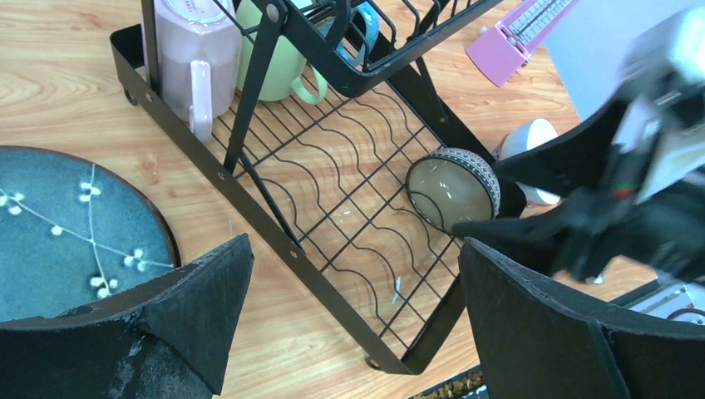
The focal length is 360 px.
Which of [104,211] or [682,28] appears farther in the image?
[104,211]

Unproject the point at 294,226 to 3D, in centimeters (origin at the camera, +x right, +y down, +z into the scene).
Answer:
(-7.0, 2.5, 39.1)

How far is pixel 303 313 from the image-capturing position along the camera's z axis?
36.2cm

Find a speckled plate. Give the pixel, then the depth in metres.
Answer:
(58, 233), 0.266 metres

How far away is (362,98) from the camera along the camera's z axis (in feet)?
1.619

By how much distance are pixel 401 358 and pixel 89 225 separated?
311 mm

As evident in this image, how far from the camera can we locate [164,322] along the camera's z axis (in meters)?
0.079

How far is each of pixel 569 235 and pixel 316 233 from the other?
0.263 metres

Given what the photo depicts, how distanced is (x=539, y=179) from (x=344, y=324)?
8.62 inches

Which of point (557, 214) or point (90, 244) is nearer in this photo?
point (557, 214)

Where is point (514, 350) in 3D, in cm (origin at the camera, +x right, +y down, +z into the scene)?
(4.3, 4.1, 9.9)

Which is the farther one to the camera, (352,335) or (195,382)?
(352,335)

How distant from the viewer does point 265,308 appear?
349 millimetres

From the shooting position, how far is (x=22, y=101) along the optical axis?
323 mm

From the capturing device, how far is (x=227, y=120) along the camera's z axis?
39.2cm

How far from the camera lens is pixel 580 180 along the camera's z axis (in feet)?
0.894

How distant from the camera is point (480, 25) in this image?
0.697 m

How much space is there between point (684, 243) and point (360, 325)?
0.233m
